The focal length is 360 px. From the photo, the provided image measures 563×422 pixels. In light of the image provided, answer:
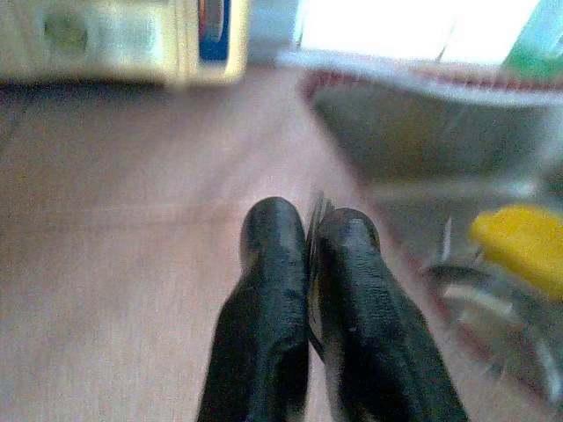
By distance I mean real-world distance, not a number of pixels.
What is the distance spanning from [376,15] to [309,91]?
0.17m

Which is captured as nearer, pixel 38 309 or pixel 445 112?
pixel 38 309

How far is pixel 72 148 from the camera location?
183mm

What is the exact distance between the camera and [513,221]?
1.174ft

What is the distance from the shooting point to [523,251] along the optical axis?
33.2cm

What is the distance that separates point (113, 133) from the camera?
19.8 cm

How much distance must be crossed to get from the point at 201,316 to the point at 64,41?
0.536ft

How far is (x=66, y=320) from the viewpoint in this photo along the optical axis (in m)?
0.12

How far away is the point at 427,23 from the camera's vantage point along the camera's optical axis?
410mm

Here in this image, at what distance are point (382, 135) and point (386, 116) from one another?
23mm

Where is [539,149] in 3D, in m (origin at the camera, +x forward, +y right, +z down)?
(0.449, 0.325, -0.077)

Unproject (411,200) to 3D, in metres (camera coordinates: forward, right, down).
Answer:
(0.424, 0.152, -0.010)

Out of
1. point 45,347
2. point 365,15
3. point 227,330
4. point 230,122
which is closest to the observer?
point 227,330

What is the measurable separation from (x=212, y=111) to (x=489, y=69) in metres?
0.35

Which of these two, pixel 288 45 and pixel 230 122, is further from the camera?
pixel 288 45

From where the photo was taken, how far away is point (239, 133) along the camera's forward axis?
0.22 metres

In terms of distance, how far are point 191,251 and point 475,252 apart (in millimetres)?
329

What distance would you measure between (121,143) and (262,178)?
3.13 inches

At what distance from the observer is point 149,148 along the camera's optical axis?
19.3cm

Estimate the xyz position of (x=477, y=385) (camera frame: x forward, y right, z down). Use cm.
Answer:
(11.9, 6.5, 6.0)

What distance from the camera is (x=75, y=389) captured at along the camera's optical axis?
101mm

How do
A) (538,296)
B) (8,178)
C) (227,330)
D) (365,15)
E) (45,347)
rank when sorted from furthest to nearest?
(365,15)
(538,296)
(8,178)
(45,347)
(227,330)
